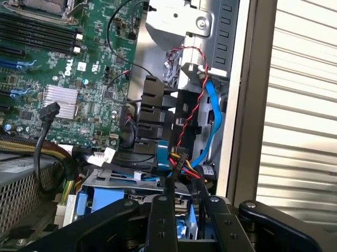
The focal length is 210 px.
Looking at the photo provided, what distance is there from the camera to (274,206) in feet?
1.350

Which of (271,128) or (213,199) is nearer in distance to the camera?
(213,199)

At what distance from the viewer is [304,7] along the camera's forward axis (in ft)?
1.419

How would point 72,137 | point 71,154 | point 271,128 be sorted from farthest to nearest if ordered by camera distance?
1. point 271,128
2. point 72,137
3. point 71,154

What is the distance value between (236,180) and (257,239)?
0.103 meters

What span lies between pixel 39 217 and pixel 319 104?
533 millimetres

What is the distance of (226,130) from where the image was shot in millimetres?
202

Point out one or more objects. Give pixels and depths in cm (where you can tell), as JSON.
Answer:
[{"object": "disk", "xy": [181, 231], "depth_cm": 21.7}, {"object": "case wall", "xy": [240, 105], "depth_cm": 20.7}, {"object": "blue cable", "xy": [216, 111]}]

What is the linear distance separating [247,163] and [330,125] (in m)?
0.368

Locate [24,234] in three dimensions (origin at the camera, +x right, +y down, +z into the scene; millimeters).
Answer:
(-137, 102, 196)

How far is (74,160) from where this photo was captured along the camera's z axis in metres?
0.262

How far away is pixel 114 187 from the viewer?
199 mm

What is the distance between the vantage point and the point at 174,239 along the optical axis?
7.3cm

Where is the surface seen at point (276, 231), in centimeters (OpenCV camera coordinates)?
(4.8, 4.5, 9.0)

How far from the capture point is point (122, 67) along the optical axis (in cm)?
33.4

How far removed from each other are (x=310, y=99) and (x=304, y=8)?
192mm

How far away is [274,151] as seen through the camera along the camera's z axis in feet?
1.365

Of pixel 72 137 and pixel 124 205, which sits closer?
pixel 124 205
